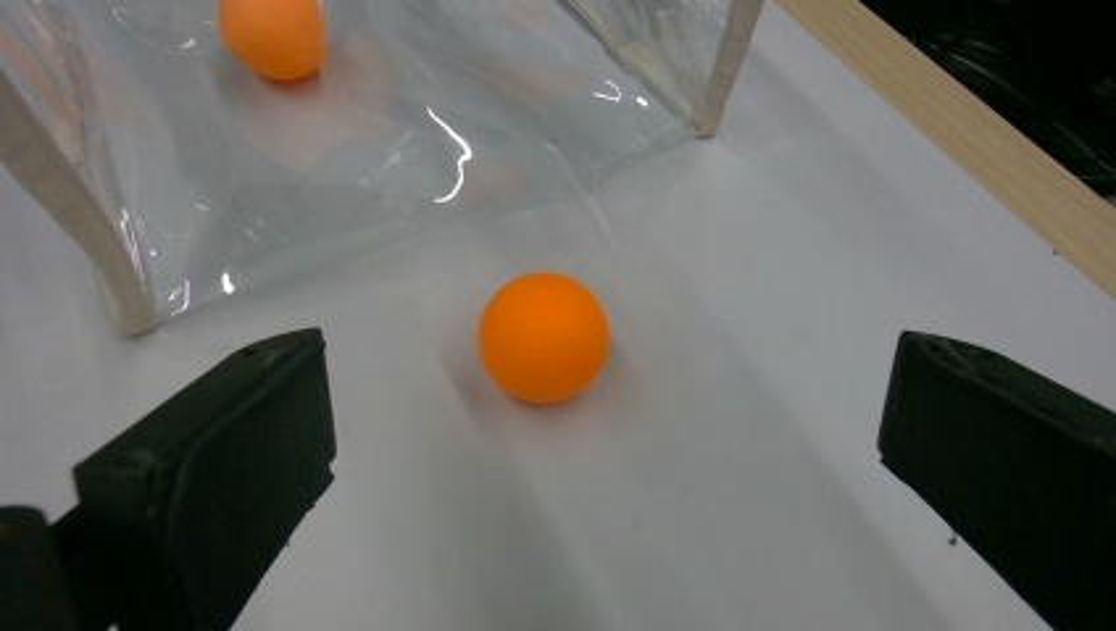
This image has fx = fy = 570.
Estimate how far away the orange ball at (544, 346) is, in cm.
16.8
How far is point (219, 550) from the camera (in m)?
0.060
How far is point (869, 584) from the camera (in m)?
0.170
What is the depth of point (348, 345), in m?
0.185
